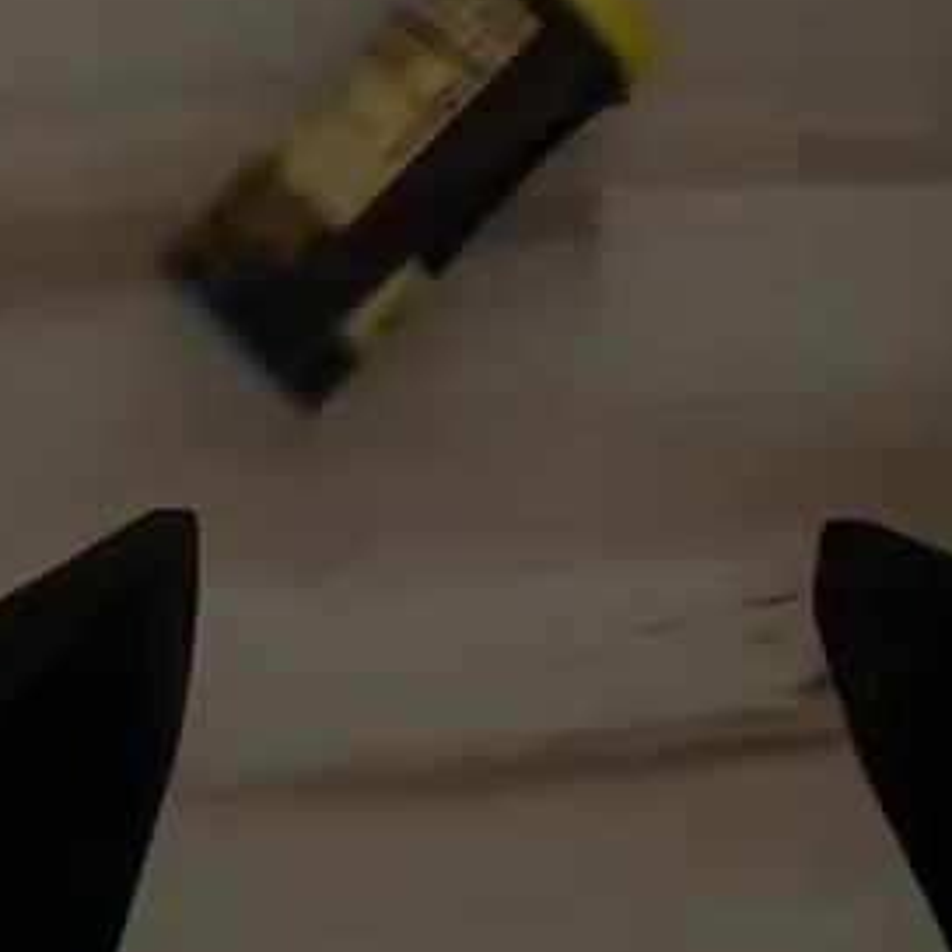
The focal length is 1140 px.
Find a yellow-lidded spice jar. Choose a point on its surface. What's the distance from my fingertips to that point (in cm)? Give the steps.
Where the fingertips would meet: at (524, 549), depth ≈ 10.9 cm
Yellow-lidded spice jar: at (404, 162), depth ≈ 23.0 cm
Forward = object depth - fingertip depth = 23.0 - 10.9 = 12.1 cm
Right of the fingertips ≈ -1.2 cm
Down from the fingertips ≈ -5.7 cm
Straight-line distance = √(forward² + right² + down²) = √(12.1² + (-1.2)² + (-5.7)²) = 13.4 cm
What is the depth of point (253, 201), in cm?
23.6
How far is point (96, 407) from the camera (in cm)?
26.8
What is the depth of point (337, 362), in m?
0.236
